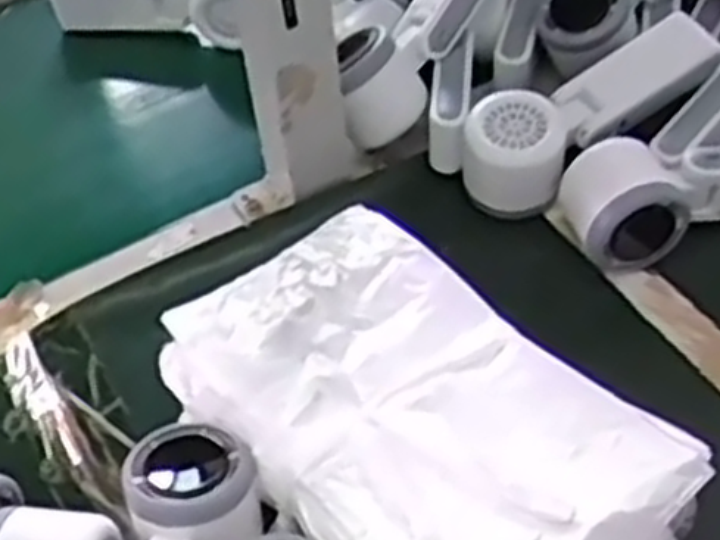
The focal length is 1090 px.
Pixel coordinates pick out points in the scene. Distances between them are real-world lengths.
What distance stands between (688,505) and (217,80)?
1.597 ft

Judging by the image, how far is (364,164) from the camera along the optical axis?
0.690 m

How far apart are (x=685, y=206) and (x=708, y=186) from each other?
26mm

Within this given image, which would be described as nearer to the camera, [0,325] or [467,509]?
[467,509]

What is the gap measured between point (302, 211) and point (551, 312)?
155 mm

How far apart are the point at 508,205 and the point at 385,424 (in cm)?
20.8

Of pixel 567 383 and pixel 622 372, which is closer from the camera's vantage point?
pixel 567 383

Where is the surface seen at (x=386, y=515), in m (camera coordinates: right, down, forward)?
(0.012, 0.106, 0.466)

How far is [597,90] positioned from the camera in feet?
2.148

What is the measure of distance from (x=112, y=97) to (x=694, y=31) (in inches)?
15.47

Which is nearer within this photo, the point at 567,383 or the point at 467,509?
the point at 467,509

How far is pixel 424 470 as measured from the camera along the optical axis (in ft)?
1.558

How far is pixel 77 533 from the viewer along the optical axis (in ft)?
1.593

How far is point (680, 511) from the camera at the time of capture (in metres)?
0.484

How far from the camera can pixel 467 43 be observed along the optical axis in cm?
71.2

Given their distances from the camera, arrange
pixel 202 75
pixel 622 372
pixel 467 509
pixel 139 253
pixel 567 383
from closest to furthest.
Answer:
1. pixel 467 509
2. pixel 567 383
3. pixel 622 372
4. pixel 139 253
5. pixel 202 75

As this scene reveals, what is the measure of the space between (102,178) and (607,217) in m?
0.327

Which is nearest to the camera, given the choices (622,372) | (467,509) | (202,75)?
(467,509)

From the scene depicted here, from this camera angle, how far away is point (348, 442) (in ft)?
1.602

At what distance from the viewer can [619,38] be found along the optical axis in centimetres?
70.2

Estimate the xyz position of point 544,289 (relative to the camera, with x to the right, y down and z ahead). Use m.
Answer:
(0.106, 0.011, 0.632)

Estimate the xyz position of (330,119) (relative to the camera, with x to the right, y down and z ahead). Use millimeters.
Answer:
(-17, -87, 646)

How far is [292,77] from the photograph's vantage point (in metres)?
0.596
